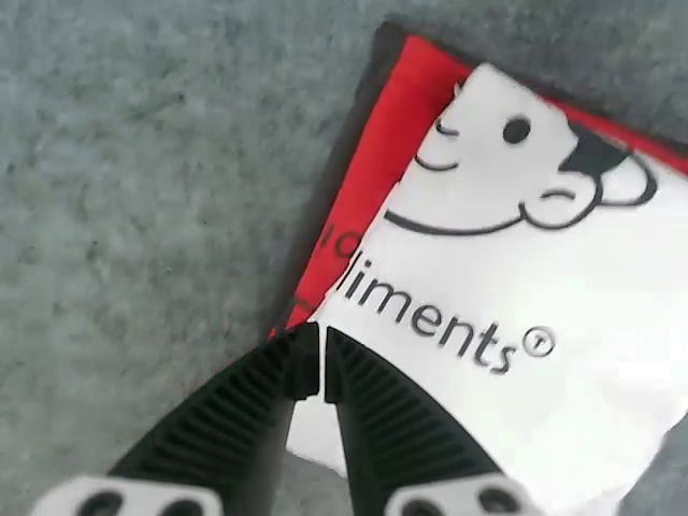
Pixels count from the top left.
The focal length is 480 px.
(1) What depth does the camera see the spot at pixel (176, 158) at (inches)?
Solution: 8.4 in
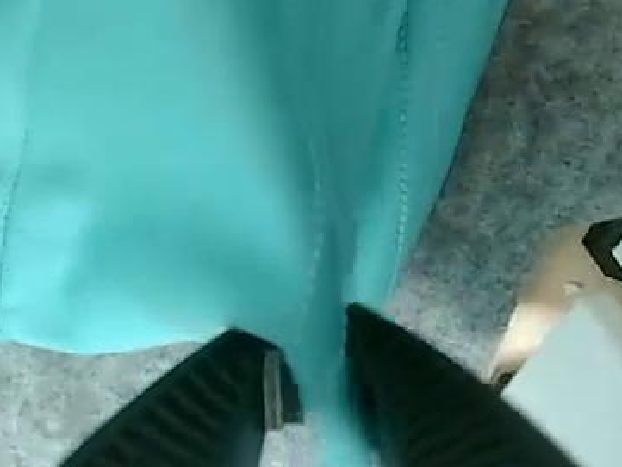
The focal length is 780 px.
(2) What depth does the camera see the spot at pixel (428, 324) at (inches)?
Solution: 7.6 in
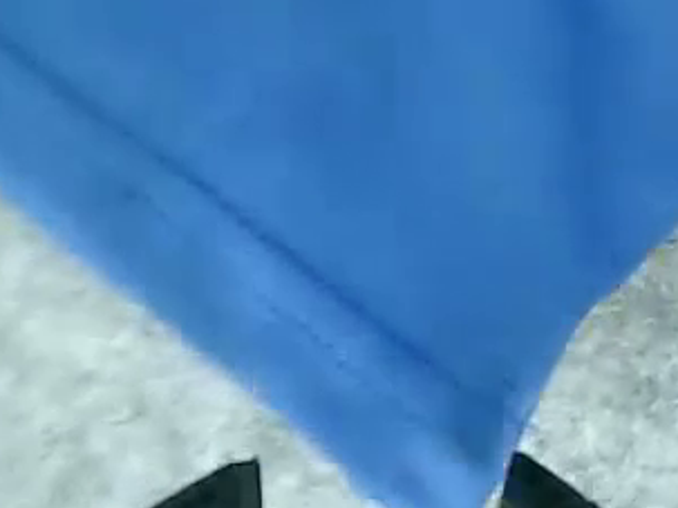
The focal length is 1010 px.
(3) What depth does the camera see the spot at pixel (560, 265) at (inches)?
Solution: 6.8 in
